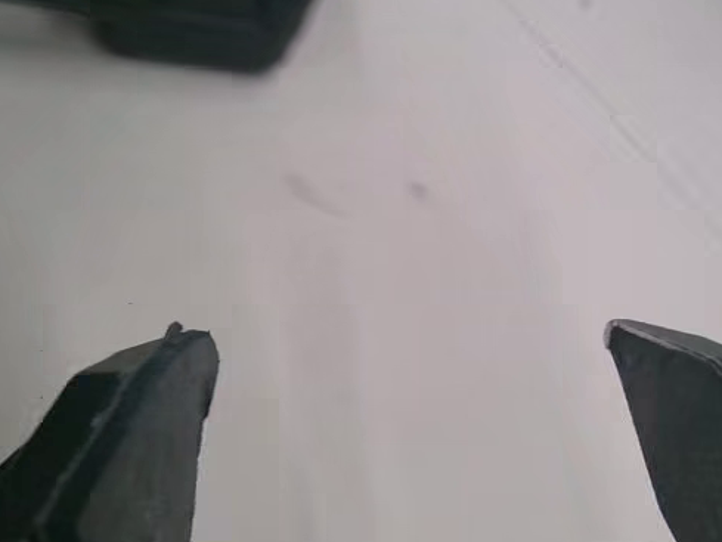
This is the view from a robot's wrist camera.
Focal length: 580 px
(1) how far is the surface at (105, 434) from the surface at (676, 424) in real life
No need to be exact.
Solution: ~3 in
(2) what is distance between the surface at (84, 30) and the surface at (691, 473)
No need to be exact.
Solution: ~8 in
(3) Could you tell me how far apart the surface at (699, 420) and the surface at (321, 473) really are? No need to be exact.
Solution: ~4 in
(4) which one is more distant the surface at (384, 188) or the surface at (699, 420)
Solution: The surface at (384, 188)
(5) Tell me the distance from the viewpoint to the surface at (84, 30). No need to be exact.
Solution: ~7 in
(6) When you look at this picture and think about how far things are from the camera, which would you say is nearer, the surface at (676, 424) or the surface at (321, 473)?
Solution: The surface at (676, 424)
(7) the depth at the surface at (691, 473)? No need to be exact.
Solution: ~3 in
